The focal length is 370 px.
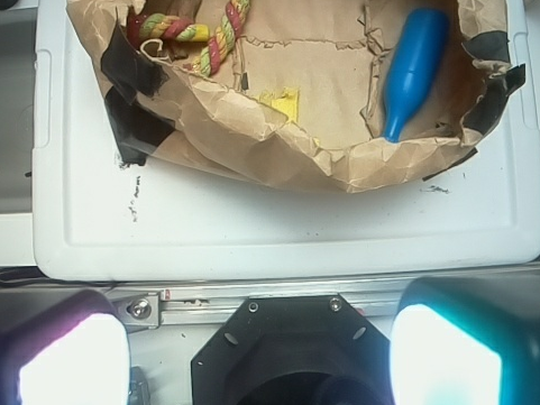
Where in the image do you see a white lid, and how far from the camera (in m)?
(287,222), 0.295 m

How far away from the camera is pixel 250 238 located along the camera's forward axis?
29.4 cm

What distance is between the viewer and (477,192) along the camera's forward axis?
302 mm

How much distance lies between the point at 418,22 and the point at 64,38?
28.7cm

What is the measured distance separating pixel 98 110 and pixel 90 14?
0.119 meters

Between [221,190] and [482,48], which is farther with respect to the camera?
[221,190]

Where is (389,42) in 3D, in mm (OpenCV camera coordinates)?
(96, -128, 291)

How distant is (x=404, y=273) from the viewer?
0.993 feet

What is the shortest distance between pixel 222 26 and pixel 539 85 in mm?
274

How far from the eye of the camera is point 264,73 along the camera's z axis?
0.945 feet

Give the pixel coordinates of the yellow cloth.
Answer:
[283,104]

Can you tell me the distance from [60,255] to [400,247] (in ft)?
0.896

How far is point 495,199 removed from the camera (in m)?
0.303

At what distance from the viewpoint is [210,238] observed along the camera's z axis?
0.293m

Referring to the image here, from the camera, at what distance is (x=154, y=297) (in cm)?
29.4

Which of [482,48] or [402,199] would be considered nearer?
[482,48]

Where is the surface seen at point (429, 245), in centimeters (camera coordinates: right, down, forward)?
(12.7, 3.4, 30.0)

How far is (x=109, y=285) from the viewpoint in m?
0.297
